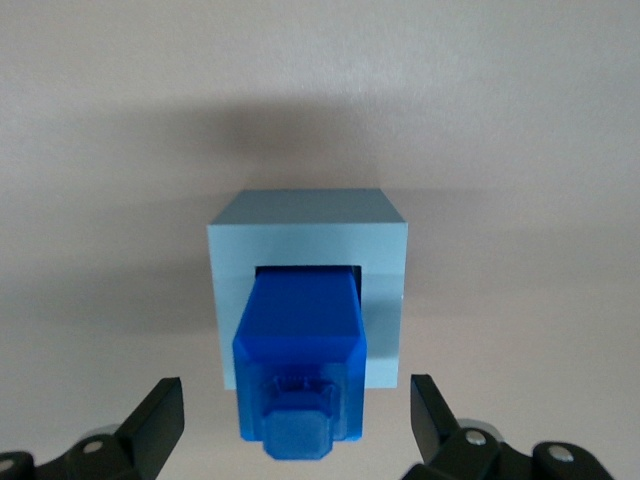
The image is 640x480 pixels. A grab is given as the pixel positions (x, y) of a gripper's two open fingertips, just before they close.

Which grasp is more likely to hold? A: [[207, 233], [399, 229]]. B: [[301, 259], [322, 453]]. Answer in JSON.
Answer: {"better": "B", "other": "misses"}

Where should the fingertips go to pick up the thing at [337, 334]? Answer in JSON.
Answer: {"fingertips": [[211, 310], [384, 413]]}

